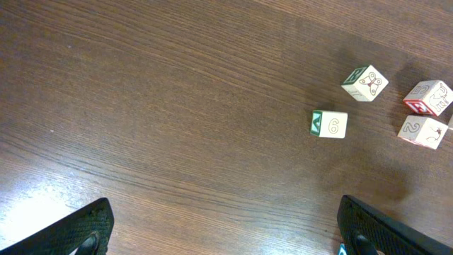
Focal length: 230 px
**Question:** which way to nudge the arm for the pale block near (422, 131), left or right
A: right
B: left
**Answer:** A: right

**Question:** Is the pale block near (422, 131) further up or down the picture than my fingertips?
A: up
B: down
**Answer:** A: up

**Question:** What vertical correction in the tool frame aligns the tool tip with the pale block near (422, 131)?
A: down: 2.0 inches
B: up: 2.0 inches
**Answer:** A: down: 2.0 inches

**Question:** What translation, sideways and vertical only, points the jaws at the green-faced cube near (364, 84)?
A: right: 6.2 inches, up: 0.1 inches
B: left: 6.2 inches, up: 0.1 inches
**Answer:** A: right: 6.2 inches, up: 0.1 inches

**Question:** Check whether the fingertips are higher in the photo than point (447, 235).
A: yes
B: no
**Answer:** A: yes

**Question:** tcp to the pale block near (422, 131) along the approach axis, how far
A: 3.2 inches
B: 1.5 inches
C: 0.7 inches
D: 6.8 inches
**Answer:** D: 6.8 inches

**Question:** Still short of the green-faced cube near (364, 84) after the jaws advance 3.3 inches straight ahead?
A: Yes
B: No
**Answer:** A: Yes

